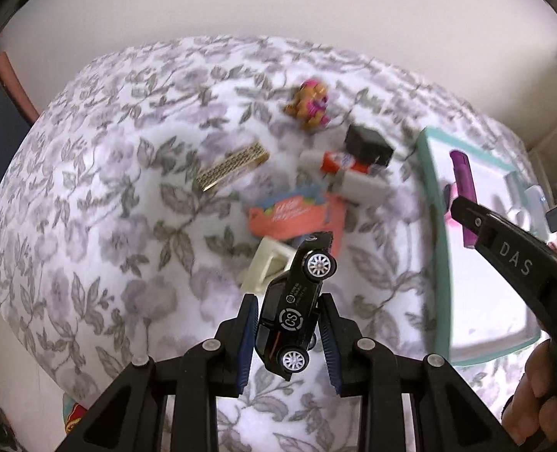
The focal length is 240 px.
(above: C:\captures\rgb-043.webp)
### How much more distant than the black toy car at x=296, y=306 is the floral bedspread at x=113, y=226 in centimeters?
Depth difference is 12.8 centimetres.

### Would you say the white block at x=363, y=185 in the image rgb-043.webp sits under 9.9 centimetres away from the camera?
no

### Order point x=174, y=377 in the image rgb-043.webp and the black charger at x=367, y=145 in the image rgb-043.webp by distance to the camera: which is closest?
It's point x=174, y=377 in the image rgb-043.webp.

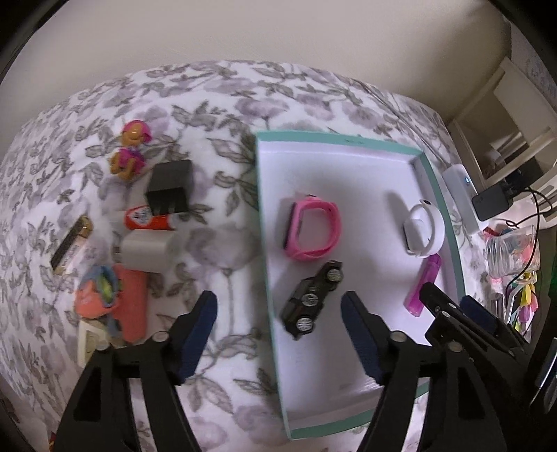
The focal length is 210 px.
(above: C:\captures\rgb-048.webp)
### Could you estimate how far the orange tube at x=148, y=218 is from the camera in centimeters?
17.0 centimetres from the camera.

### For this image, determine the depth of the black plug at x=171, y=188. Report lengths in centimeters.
Its depth is about 15.3 centimetres.

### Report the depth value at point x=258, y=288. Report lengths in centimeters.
That's 18.3 centimetres.

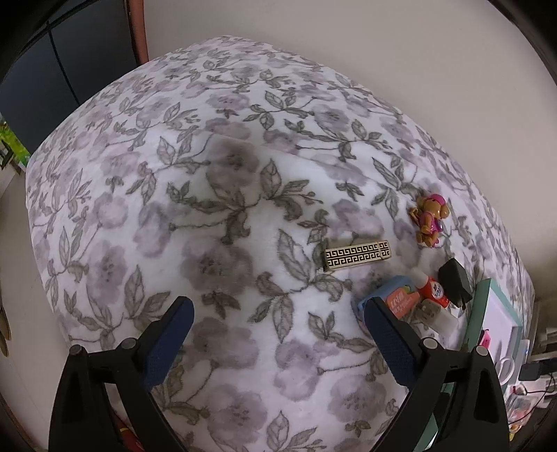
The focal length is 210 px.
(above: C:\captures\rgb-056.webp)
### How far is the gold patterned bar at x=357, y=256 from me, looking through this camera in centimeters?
It's 20.4 centimetres away.

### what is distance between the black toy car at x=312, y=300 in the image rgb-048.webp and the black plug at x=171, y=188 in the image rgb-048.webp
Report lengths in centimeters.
Roughly 14.0 centimetres in a straight line.

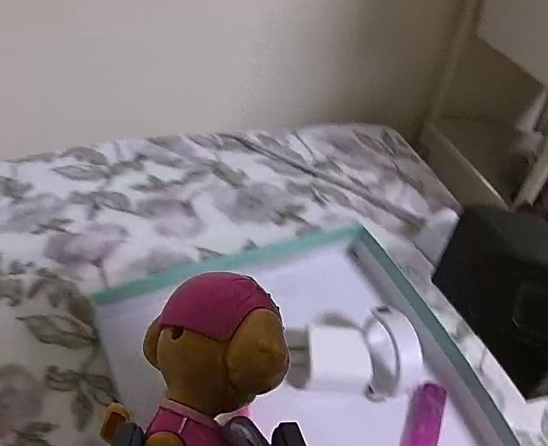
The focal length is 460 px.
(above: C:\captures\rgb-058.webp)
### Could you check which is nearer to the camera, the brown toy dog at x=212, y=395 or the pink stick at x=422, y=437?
Closer: the brown toy dog

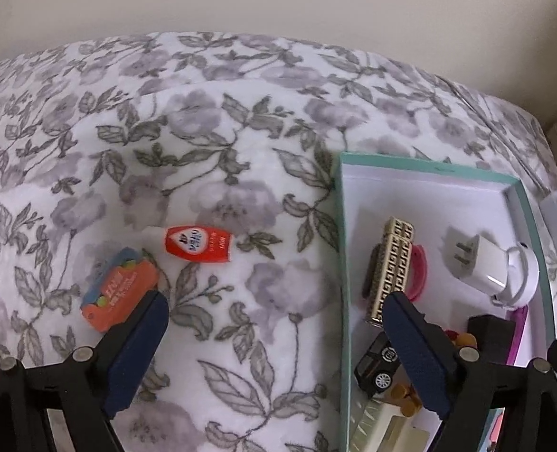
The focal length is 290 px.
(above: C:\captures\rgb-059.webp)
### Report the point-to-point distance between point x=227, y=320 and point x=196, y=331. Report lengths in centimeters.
It's about 2.6 centimetres.

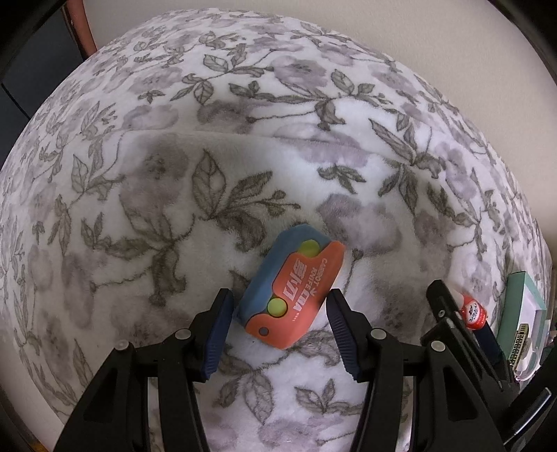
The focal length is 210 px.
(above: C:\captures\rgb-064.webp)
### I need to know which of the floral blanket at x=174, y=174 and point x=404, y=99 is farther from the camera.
Point x=404, y=99 is farther.

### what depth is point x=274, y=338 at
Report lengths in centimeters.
About 11.0 centimetres.

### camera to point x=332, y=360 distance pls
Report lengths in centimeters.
12.1 centimetres from the camera.

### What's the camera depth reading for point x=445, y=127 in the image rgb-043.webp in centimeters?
It's roughly 29.9 centimetres from the lens.

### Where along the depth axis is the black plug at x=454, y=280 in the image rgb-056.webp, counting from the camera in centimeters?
18.8 centimetres.

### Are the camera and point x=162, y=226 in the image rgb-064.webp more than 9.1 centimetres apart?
yes

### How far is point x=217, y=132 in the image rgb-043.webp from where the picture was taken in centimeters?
Close to 27.1 centimetres.

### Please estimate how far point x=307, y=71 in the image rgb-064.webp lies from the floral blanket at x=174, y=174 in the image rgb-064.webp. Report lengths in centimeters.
Best guess: 18.1 centimetres.

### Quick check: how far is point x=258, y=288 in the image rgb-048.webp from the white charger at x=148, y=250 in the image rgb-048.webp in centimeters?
Around 9.8 centimetres, point to point.

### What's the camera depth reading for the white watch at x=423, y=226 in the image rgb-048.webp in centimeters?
21.7 centimetres from the camera.

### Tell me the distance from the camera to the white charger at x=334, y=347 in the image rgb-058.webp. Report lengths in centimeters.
It's 28.6 centimetres away.

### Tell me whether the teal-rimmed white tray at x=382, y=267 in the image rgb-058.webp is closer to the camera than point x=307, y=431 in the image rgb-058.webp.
no

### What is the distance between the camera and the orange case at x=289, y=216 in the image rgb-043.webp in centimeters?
Roughly 19.3 centimetres.

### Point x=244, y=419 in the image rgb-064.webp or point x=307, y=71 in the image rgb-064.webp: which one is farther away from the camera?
Point x=307, y=71 in the image rgb-064.webp, by depth.

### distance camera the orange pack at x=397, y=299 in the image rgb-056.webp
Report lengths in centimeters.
Looks like 18.6 centimetres.

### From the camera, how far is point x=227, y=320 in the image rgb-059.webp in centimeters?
20.7 centimetres.

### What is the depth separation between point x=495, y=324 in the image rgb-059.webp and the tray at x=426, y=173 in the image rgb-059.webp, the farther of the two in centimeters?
Around 7.7 centimetres, I think.

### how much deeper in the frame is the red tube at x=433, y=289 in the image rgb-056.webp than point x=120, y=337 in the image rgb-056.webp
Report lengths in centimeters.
The red tube at x=433, y=289 in the image rgb-056.webp is 4.0 centimetres farther back.

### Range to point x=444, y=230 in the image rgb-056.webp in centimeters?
I'd estimate 25.0 centimetres.

